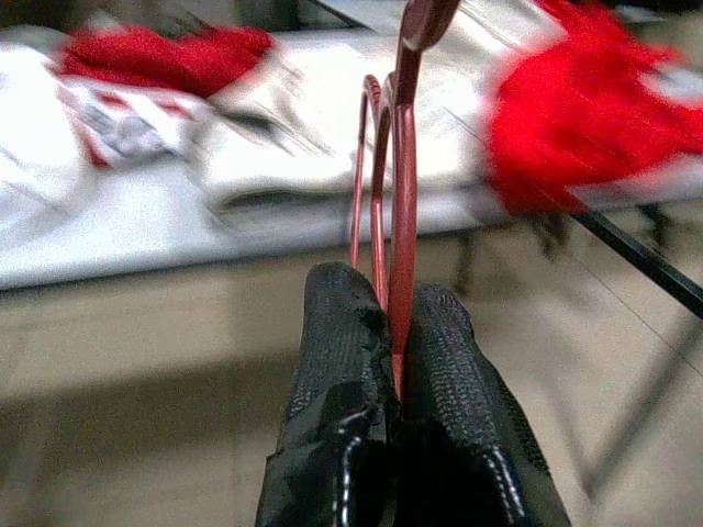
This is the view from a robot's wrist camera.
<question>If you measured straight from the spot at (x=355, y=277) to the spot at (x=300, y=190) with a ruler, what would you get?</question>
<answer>0.204 metres</answer>
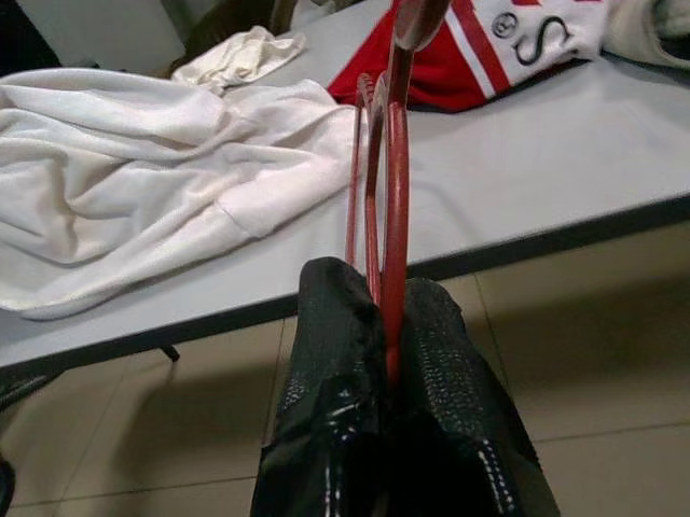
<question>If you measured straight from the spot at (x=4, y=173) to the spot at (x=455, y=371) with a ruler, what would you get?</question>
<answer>0.329 metres</answer>
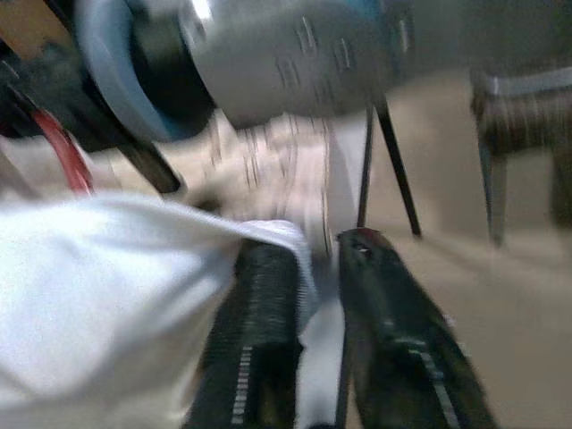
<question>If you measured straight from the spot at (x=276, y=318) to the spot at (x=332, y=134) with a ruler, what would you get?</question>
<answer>0.283 metres</answer>
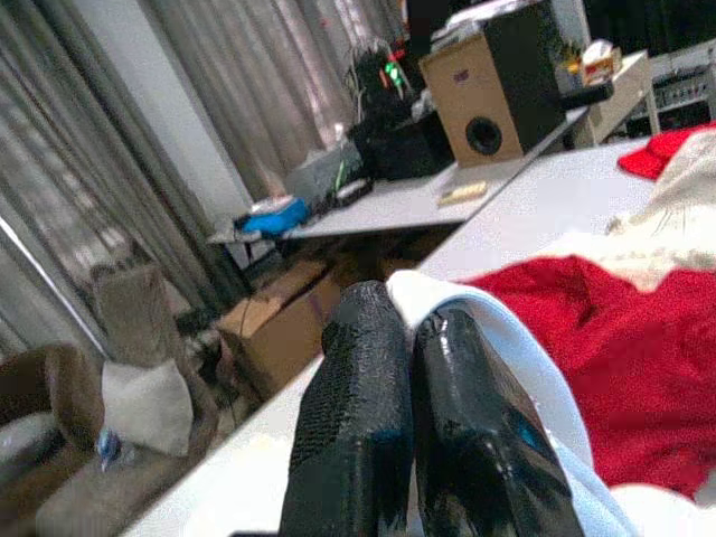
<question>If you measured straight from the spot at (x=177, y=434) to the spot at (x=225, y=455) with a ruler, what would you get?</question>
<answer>0.674 metres</answer>
